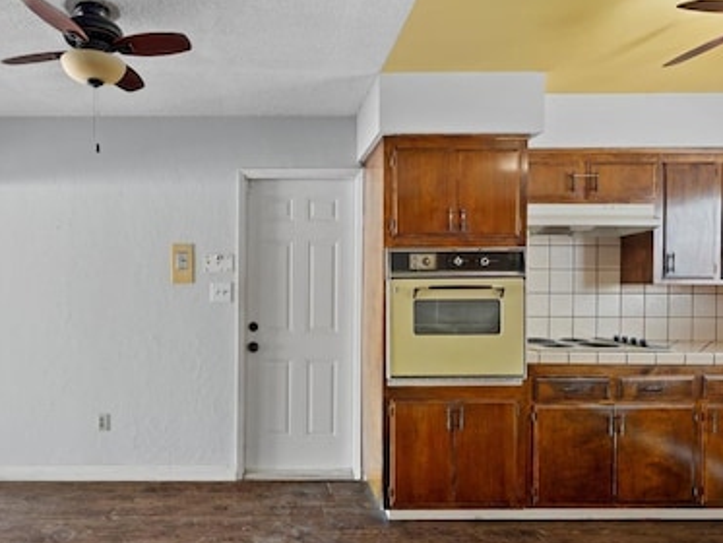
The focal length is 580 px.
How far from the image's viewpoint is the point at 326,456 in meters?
4.21

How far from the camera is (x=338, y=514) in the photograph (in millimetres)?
3498

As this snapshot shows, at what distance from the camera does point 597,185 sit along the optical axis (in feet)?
13.1

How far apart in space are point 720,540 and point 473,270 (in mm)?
1986

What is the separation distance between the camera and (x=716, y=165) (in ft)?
13.5

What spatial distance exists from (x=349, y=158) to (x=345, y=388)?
167 cm

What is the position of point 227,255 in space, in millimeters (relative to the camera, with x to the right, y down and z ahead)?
(-972, -116, 4043)

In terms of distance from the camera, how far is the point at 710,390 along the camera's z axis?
150 inches

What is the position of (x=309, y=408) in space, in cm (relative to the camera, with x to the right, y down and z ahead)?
(-40, 101, 421)

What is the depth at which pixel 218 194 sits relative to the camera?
4.05 metres

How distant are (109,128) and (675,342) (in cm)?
421

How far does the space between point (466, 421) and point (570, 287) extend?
4.46 ft

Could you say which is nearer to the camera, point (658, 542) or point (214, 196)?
point (658, 542)

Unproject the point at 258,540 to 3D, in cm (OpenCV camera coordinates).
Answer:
(-57, 147, 307)

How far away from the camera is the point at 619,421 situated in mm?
3693

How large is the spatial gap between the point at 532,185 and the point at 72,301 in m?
3.21

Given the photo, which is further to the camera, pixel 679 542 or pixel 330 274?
pixel 330 274

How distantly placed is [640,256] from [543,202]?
792 millimetres

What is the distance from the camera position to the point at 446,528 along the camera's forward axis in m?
3.41

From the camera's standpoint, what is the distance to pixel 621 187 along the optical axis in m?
4.02

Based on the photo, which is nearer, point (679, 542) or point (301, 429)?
point (679, 542)
